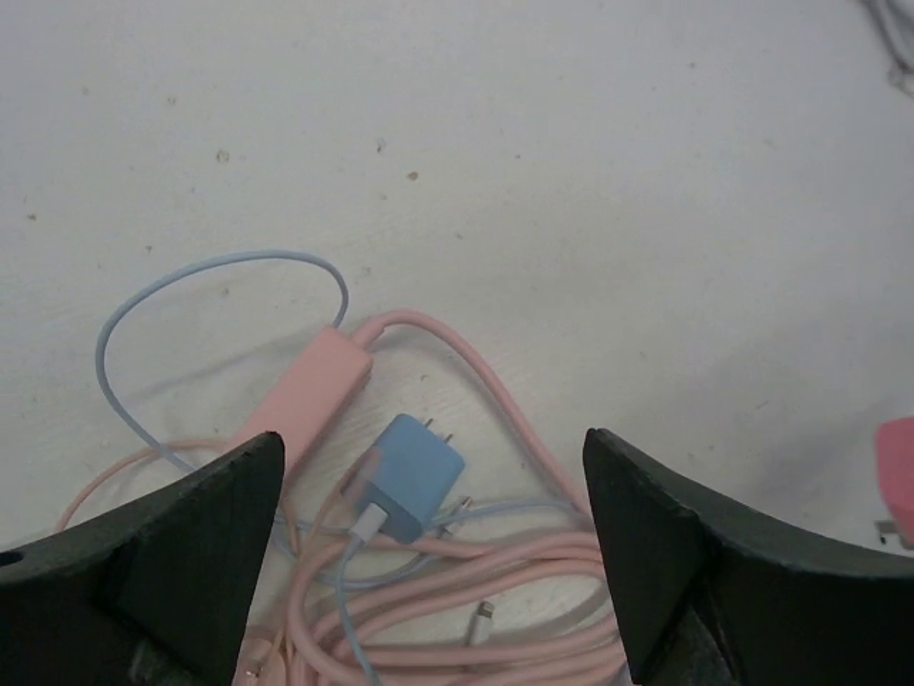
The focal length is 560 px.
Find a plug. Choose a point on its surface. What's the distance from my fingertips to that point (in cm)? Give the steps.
Where the fingertips would meet: pixel (435, 439), depth ≈ 14.8 cm
Plug: pixel (410, 470), depth ≈ 24.7 cm
Ahead = object depth − fingertip depth = 24.7 − 14.8 = 9.9 cm
Right of the fingertips ≈ -1.6 cm
Down from the fingertips ≈ 3.0 cm
Straight-line distance = √(ahead² + right² + down²) = √(9.9² + (-1.6)² + 3.0²) = 10.5 cm
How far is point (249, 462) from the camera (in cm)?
12.4
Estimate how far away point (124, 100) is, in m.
0.309
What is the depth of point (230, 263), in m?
0.294
